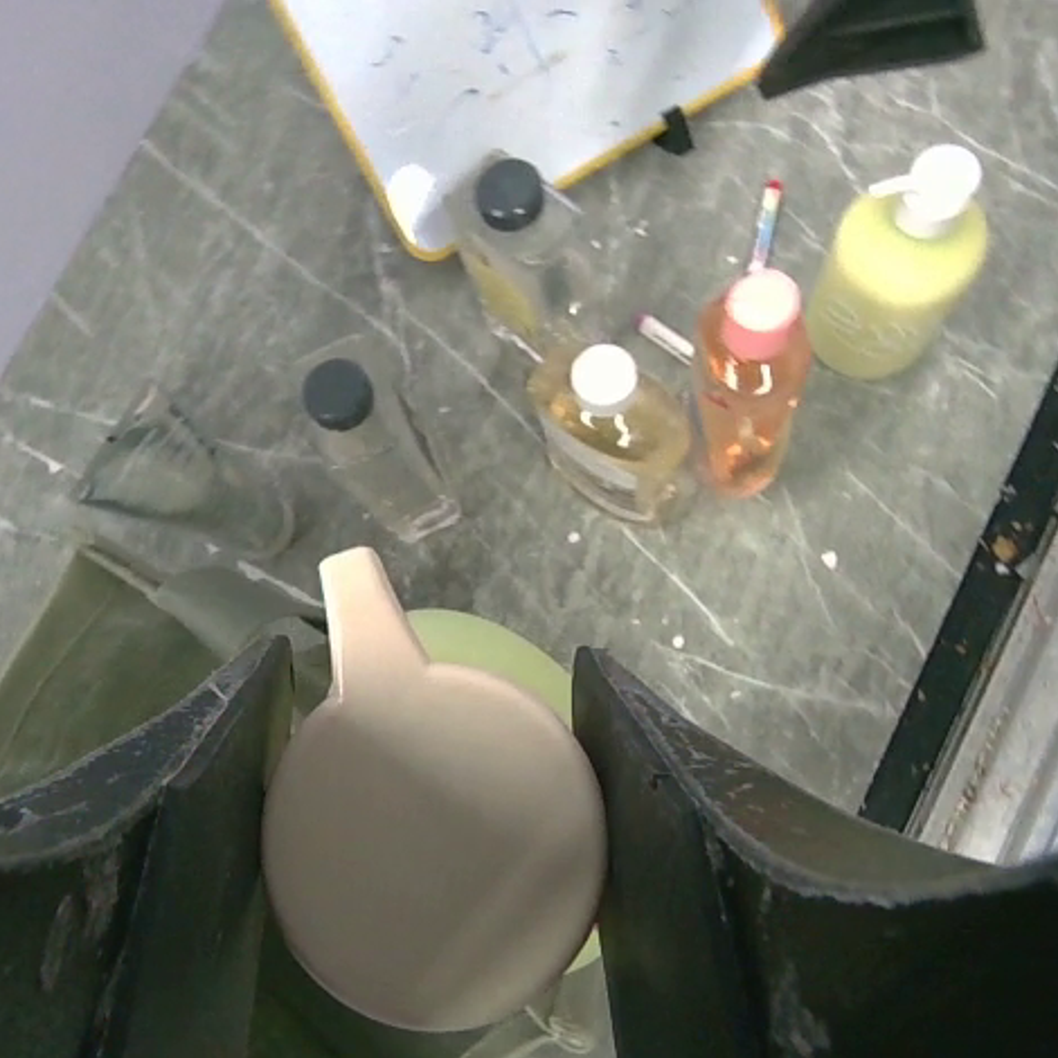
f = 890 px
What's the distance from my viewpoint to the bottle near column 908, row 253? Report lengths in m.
0.454 meters.

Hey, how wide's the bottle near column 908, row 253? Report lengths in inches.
2.9 inches.

